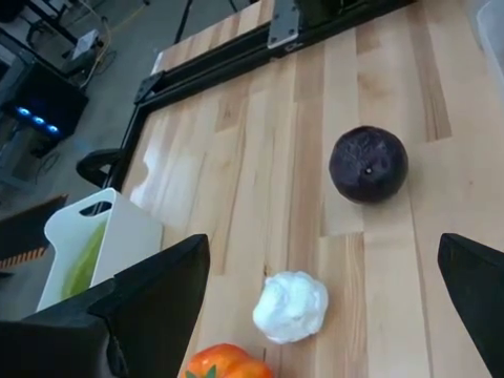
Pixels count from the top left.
Question: In a horizontally flipped copy of this photo, which side would the white garlic at x=290, y=308 be on compared with the dark purple fruit at x=368, y=164, right or left?
Answer: Right

Question: As the camera sees it, on which side, right or left, is the dark purple fruit at x=368, y=164 free to be touched without a sideways swipe also catching the orange-red tomato at x=225, y=361?
Answer: Right

Question: Compared with the orange-red tomato at x=225, y=361, does the dark purple fruit at x=368, y=164 have more room between it and the photo's bottom edge?
Answer: Yes

